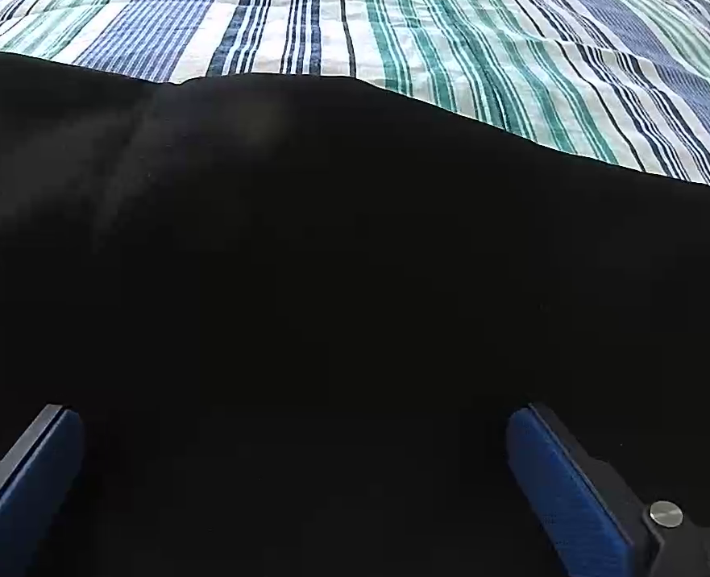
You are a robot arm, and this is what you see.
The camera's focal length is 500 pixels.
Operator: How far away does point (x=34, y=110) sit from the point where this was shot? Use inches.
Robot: ~5.4 in
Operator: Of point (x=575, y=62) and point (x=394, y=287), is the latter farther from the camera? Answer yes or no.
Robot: No
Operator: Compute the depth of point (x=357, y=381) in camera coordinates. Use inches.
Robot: ~4.4 in
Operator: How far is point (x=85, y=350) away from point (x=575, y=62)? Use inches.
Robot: ~10.5 in
